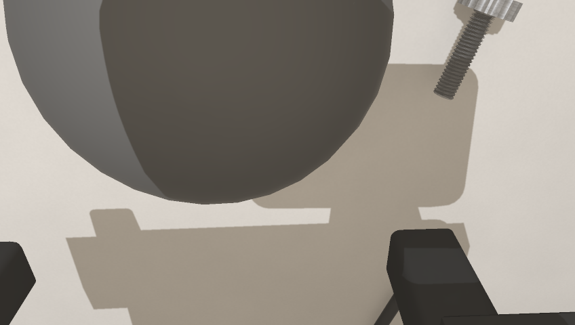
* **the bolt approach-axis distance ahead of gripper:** 4.1 centimeters
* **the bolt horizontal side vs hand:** Right
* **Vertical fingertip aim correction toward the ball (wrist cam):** Up
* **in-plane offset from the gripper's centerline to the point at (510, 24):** 7.9 centimeters right and 3.6 centimeters up
